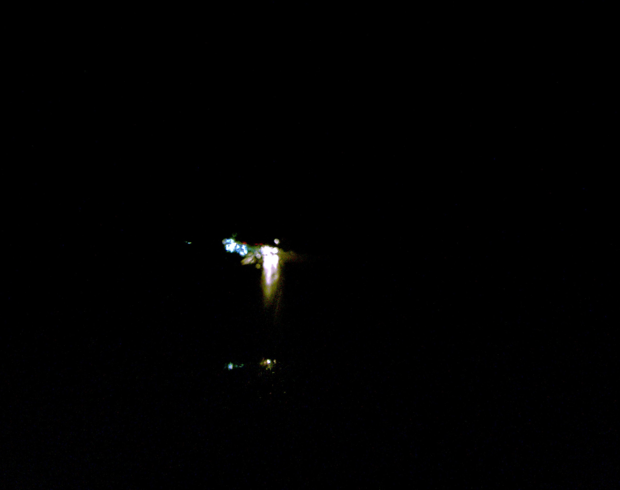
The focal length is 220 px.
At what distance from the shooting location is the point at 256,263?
835 inches

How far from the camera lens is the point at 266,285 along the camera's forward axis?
974 cm

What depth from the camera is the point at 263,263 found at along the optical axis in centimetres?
2173

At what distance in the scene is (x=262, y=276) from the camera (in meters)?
12.6

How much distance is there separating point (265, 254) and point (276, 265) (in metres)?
16.5

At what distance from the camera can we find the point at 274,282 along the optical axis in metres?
10.3

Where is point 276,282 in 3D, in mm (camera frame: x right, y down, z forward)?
(-1674, 1652, 10361)

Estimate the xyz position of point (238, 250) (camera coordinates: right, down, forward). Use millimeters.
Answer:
(-15651, 696, 47038)

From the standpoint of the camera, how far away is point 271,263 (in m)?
21.0

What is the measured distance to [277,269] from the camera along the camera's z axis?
1595 cm

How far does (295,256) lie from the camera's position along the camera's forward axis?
3005 cm

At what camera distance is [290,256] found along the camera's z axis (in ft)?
99.4

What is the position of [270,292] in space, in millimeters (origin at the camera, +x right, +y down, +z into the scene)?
(-1514, 1674, 8058)

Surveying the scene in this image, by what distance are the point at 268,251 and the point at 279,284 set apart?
79.8 feet
